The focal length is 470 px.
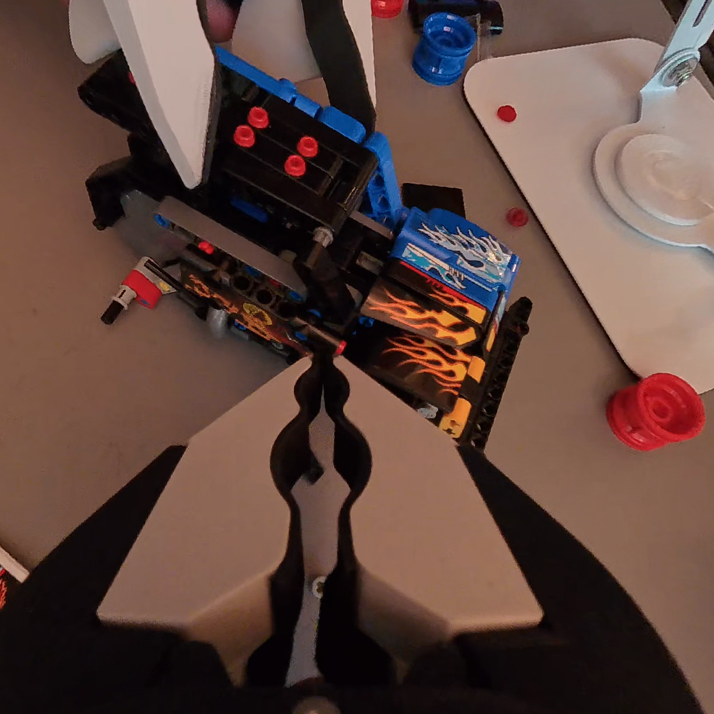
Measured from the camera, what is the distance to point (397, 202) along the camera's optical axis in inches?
6.57

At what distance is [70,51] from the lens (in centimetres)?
25.0

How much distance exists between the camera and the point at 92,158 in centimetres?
22.6

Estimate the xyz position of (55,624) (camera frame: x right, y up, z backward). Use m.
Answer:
(-0.040, -0.036, -0.056)

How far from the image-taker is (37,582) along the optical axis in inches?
2.42

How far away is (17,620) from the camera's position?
5.6 cm

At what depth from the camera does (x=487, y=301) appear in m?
0.161

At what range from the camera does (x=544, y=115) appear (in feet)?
0.987

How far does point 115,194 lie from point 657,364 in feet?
0.816

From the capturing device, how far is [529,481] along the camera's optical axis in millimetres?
205

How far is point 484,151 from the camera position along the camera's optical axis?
28.4 cm

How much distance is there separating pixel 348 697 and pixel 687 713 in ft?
0.130

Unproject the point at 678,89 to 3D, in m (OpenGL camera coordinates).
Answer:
(0.201, 0.166, -0.334)

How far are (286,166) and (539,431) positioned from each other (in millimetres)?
155

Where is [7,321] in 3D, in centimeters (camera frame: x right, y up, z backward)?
(-14.4, 1.4, -18.4)

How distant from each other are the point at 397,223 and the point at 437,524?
4.70 inches
